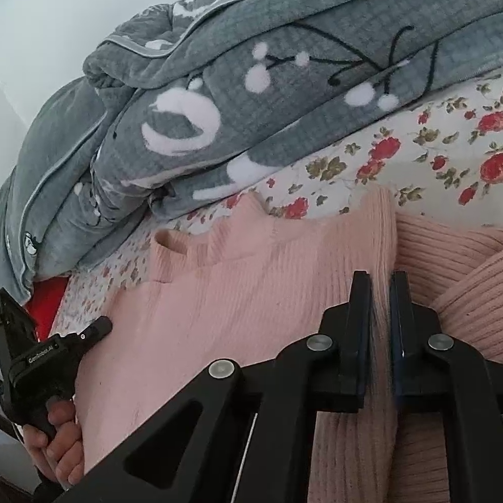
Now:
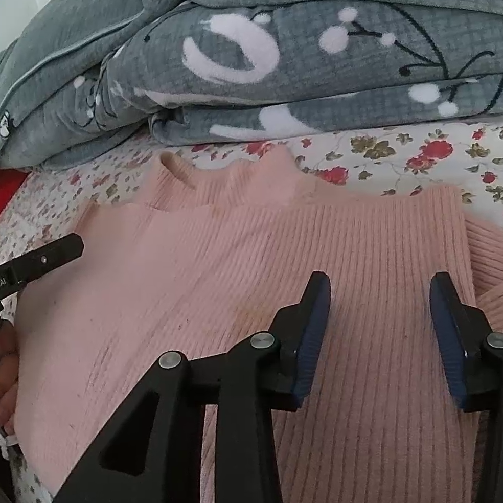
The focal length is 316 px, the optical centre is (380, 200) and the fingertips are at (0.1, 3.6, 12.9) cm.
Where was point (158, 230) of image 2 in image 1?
[165, 301]
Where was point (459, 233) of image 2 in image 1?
[390, 241]
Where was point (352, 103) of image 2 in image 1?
[298, 130]
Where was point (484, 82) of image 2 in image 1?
[416, 59]
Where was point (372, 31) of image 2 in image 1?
[285, 57]
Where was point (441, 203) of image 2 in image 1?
[372, 212]
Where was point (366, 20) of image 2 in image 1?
[276, 49]
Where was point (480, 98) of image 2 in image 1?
[415, 79]
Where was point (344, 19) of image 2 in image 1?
[258, 56]
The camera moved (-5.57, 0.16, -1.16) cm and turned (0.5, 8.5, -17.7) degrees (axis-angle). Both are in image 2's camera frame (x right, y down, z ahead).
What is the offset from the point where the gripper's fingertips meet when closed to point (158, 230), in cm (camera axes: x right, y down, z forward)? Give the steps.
In image 1: (165, 301)
Lens distortion: too large to triangulate
Depth ≈ 17.2 cm
Right of the camera ≈ -14.7 cm
Down from the camera ≈ 2.0 cm
Offset = (right, down, depth) - fingertips = (-14.7, 2.0, 17.2) - (0.1, 3.6, 12.9) = (-14.8, -1.6, 4.3) cm
If I closed now, would that point be between the fingertips? no
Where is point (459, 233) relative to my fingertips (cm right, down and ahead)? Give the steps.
In image 1: (390, 241)
Lens distortion: small
With the camera's turn undone = (390, 241) rotated by (-0.5, -8.5, 17.7) degrees = (330, 238)
Disparity in x = 330 - 459 = -129 px
Pixels from centre = 330 - 380 = -50 px
Depth = (focal length * move right - pixels from centre * move ahead) / disparity = (316 * (-5.57) - (-50) * (-1.16)) / (-129) = (-1760.12 - 58) / (-129) = -1818.12 / (-129) = 14.1 cm
Right of the camera = (x - centre x) * depth / focal length = (459 - 380) * 14.1 / 316 = 3.5 cm
Down from the camera = (y - centre y) * depth / focal length = (233 - 200) * 14.1 / 316 = 1.5 cm
Offset = (right, down, depth) - fingertips = (3.5, 1.5, 14.1) - (0.1, 3.6, 12.9) = (3.4, -2.1, 1.2) cm
If I closed now, would that point be between the fingertips? no
